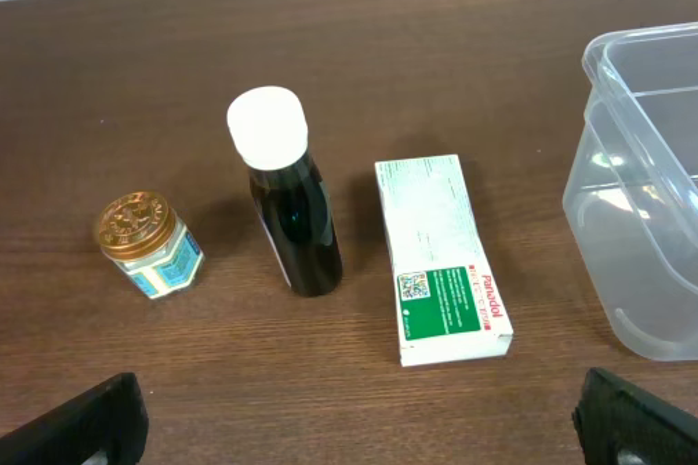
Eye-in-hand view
<question>which object is farther from the fingertips, the white-and-green carton @ 454,323 or the small jar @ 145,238? just the name please.</question>
<answer>small jar</answer>
<question>In the image, does the white-and-green carton @ 454,323 appear up or down from the white cap @ 264,116?</question>
<answer>down</answer>
<question>When the white cap @ 264,116 is moved to the white-and-green carton @ 454,323, does it go right or left in the photo?</question>
<answer>right</answer>
<question>Does a forward move of 20 centimetres take the gripper's fingertips past the white cap @ 264,116? Answer yes or no.</question>
<answer>yes</answer>
